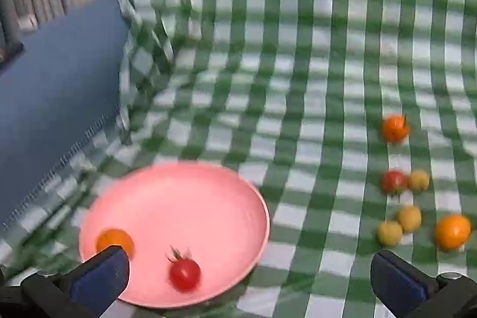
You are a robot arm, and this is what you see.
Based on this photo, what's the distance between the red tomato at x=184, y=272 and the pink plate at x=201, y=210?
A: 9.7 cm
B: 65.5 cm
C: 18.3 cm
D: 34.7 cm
A

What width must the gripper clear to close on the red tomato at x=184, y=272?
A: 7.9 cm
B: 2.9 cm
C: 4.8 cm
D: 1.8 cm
B

